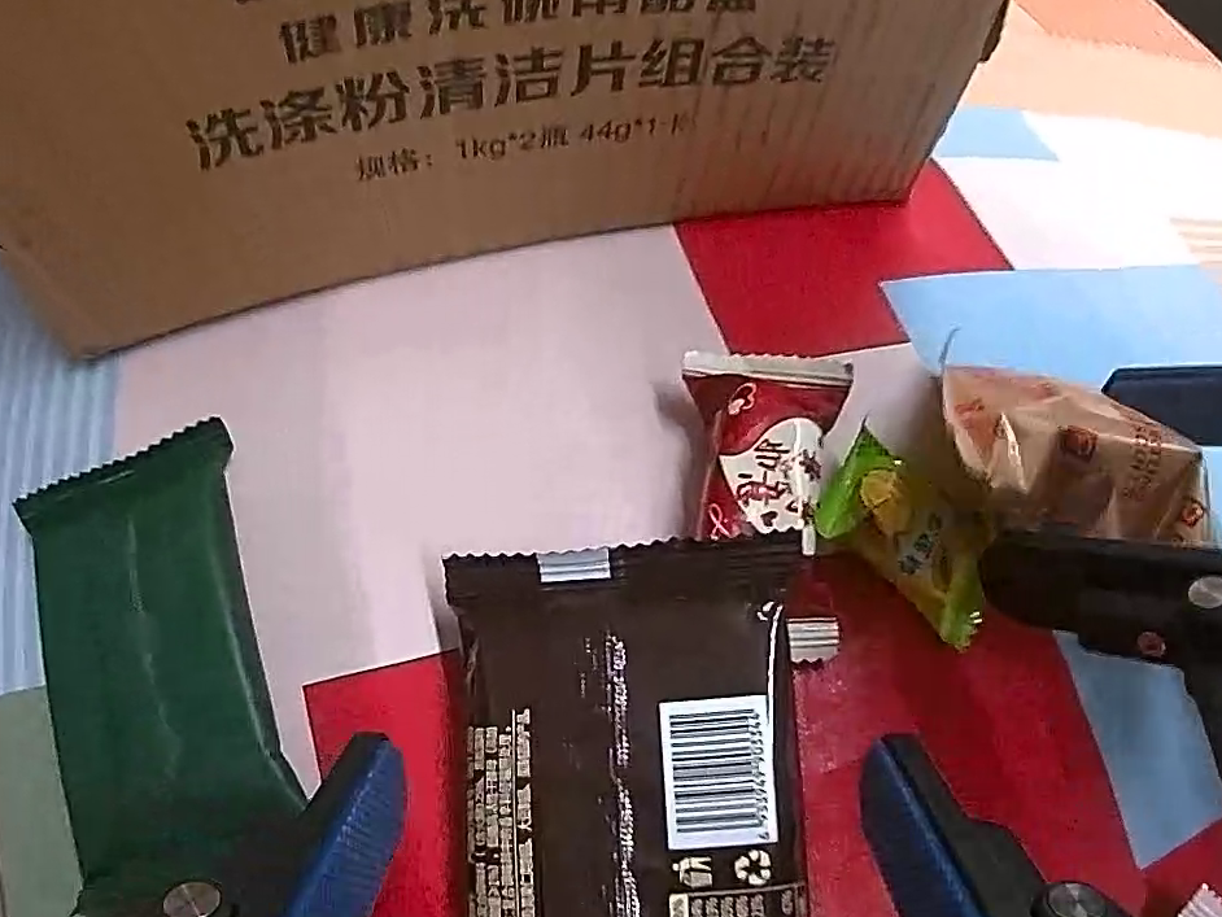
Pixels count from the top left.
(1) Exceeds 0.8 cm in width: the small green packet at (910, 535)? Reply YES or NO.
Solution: YES.
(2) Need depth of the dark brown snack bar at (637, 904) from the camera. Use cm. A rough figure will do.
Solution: Estimated at 11 cm.
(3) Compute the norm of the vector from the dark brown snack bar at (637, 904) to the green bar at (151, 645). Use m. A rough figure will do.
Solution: 0.10 m
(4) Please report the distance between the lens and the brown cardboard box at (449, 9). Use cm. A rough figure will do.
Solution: Roughly 12 cm.
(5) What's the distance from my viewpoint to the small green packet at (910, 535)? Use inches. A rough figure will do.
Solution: About 6 in.
